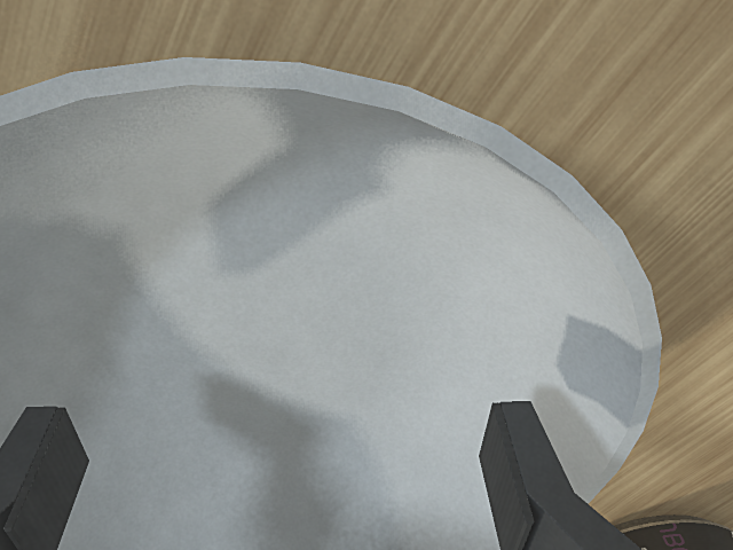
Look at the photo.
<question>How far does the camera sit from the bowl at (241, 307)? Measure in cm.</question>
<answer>Roughly 12.6 cm</answer>
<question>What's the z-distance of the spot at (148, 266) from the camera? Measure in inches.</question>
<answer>Roughly 4.6 in</answer>
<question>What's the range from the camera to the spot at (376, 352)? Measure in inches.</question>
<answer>Roughly 5.4 in</answer>
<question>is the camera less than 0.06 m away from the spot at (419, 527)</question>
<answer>No</answer>
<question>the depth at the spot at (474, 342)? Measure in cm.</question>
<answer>Roughly 13.2 cm</answer>
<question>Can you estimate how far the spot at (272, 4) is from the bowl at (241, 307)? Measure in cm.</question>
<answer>Roughly 6.1 cm</answer>
